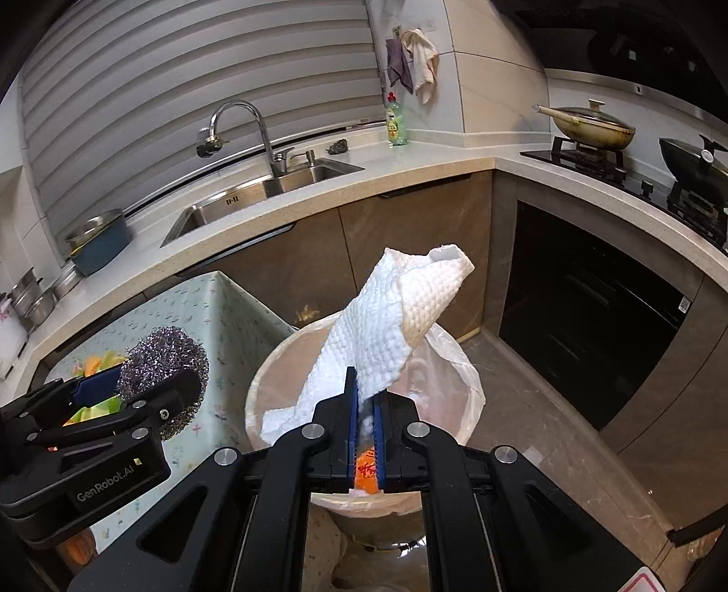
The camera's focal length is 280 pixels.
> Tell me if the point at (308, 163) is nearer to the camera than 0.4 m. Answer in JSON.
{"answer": false}
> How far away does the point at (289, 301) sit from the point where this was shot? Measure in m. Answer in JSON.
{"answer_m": 0.695}
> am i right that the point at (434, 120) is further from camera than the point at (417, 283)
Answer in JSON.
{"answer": true}
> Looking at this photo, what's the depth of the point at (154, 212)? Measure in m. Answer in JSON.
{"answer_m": 0.843}
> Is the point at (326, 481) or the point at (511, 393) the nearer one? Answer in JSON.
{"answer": "point at (326, 481)"}
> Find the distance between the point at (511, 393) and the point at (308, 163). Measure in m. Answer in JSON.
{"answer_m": 1.165}
